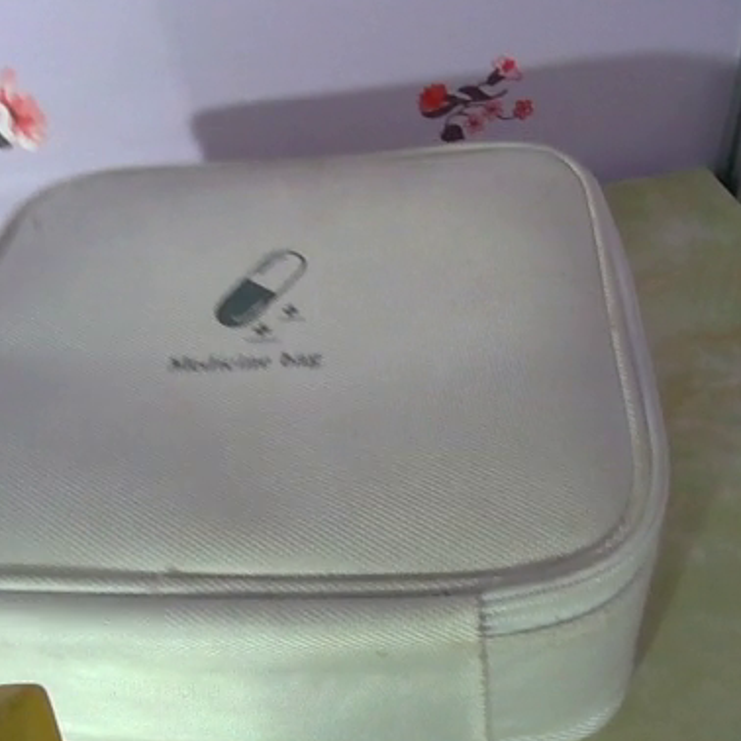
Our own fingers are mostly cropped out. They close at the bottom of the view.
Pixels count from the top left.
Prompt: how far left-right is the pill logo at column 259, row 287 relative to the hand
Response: 5.9 centimeters to the left.

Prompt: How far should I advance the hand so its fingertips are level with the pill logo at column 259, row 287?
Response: The pill logo at column 259, row 287: 19.6 centimeters.

